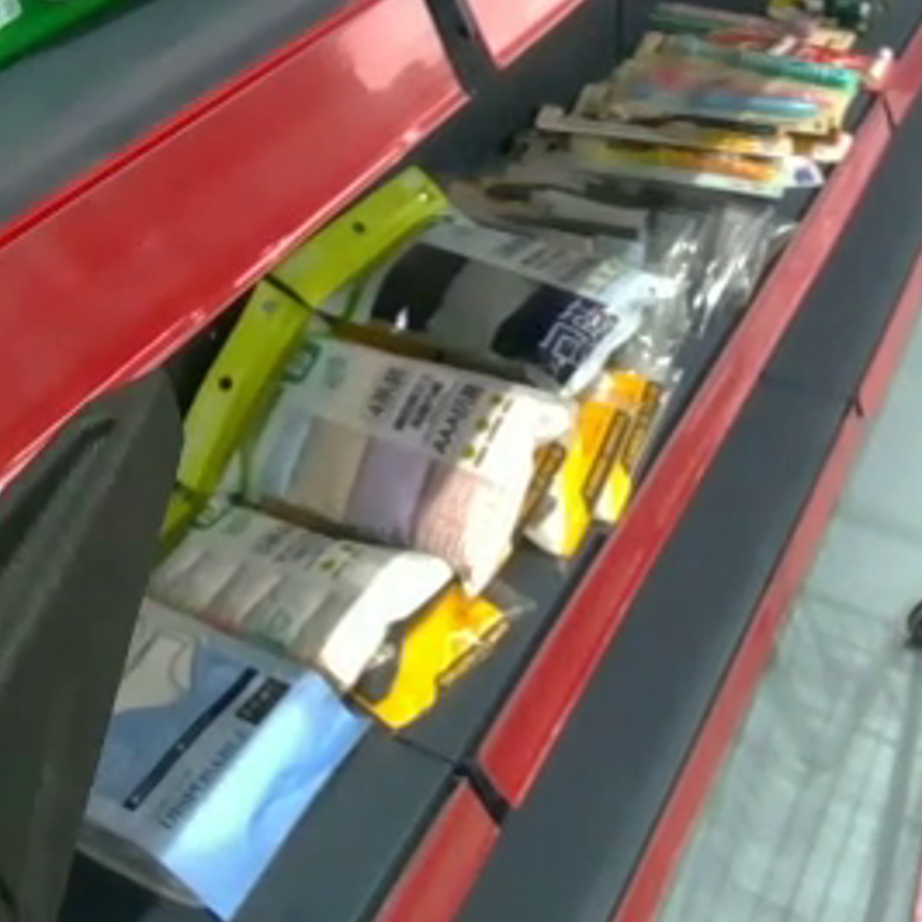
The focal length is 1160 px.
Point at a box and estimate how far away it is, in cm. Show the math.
Location: (233, 733)
Edge pixels: (155, 887), (260, 650)
Span in the image = √((260 - 155)² + (887 - 650)²) = 259 px
Physical span ≈ 12.6 cm
Distance from the camera = focal length · physical span / span in the image = 1160 · 12.6 / 259 = 56.4 cm
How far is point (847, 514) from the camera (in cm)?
138.4
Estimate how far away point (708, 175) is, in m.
1.003
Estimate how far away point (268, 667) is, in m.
0.605
